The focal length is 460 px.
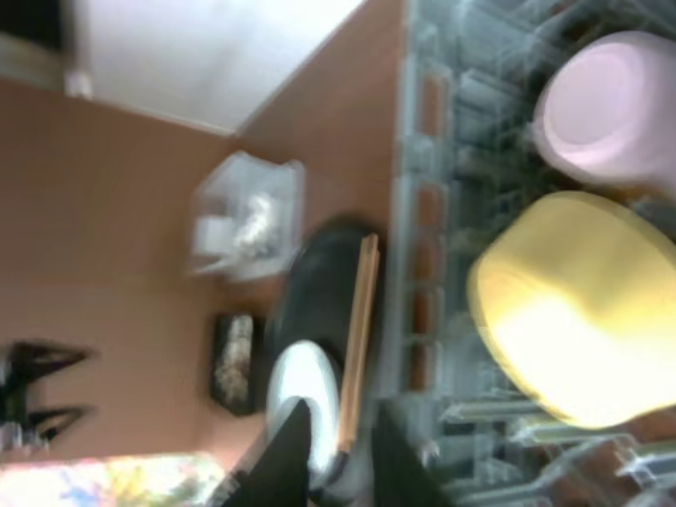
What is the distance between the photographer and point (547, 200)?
233mm

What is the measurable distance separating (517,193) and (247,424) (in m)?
0.70

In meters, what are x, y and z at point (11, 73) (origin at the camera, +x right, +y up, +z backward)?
(-0.683, 0.376, -0.946)

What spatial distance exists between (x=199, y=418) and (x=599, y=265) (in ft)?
3.40

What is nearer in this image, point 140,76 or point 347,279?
point 347,279

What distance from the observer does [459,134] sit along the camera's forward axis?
0.36 m

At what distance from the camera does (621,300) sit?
189 mm

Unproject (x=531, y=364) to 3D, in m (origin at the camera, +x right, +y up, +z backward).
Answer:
(0.096, -0.055, -0.226)

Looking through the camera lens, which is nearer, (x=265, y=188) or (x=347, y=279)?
(x=347, y=279)

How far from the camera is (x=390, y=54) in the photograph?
0.58 metres

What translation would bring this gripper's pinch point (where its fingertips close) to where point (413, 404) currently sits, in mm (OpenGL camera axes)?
(54, -73, -230)

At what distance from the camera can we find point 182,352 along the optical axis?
41.92 inches

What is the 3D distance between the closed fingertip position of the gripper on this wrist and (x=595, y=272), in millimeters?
155

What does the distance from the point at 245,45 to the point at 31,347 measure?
585mm

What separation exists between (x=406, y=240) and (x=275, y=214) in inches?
21.01

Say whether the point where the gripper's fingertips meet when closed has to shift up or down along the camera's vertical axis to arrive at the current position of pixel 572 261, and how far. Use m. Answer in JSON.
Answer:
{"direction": "up", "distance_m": 0.031}

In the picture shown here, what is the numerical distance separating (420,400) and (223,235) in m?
0.76

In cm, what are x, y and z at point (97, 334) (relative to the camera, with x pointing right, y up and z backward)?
(-51.5, -17.4, -97.7)

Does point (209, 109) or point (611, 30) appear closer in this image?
point (611, 30)

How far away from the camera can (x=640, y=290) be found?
183 millimetres

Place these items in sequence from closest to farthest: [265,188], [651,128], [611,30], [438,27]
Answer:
[651,128] → [611,30] → [438,27] → [265,188]

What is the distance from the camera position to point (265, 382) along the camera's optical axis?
0.79 m

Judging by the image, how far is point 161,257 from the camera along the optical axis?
1075mm

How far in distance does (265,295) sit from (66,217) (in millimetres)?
484

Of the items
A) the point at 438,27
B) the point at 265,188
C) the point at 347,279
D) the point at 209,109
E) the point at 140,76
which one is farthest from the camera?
the point at 209,109

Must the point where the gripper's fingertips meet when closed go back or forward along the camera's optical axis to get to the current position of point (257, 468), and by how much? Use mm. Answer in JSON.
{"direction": "back", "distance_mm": 30}

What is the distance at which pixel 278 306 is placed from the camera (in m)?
0.76
